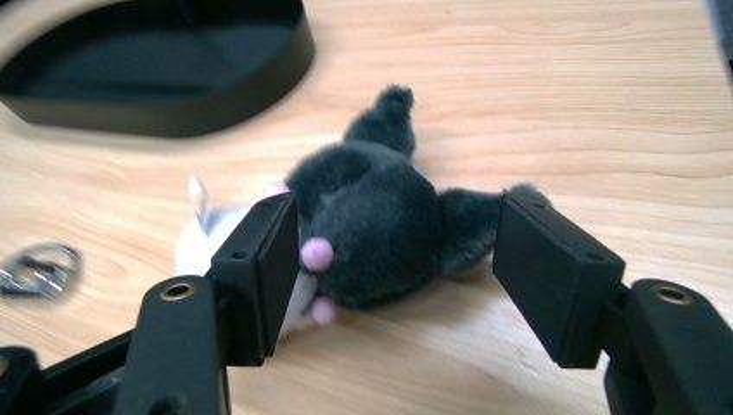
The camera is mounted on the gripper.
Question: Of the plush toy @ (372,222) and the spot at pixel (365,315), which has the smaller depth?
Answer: plush toy @ (372,222)

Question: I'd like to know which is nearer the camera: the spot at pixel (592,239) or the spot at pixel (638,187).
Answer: spot at pixel (592,239)

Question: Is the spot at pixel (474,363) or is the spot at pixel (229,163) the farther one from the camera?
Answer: spot at pixel (229,163)

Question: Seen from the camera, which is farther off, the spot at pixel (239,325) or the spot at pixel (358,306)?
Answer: spot at pixel (358,306)

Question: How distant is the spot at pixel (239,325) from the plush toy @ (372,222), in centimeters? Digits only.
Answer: 5.4

